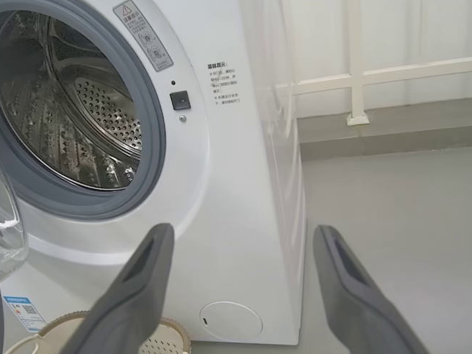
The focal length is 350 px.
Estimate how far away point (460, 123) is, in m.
1.06
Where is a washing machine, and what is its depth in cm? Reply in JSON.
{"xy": [97, 25], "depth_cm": 38.4}
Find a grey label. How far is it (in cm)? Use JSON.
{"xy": [135, 21], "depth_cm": 37.6}
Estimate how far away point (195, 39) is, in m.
0.36
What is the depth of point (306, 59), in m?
1.12
